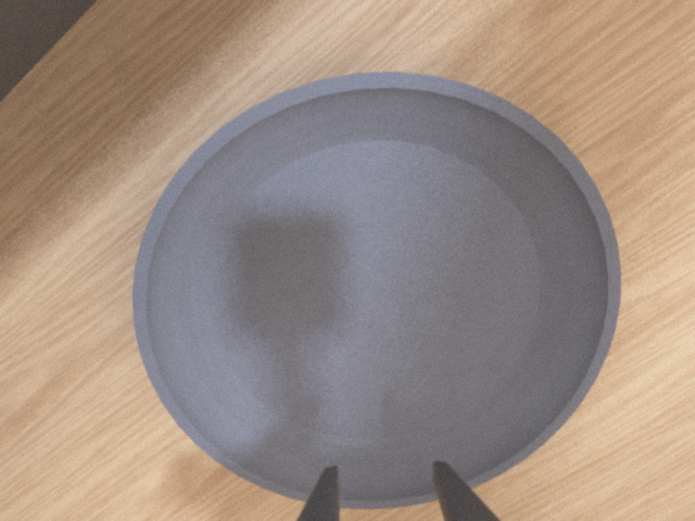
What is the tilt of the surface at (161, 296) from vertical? roughly 44°
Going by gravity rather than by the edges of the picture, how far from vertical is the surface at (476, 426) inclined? roughly 56°
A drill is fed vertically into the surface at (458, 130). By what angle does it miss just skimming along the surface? roughly 54°
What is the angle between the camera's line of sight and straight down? roughly 22°
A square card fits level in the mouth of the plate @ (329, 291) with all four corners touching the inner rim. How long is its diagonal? roughly 7 inches
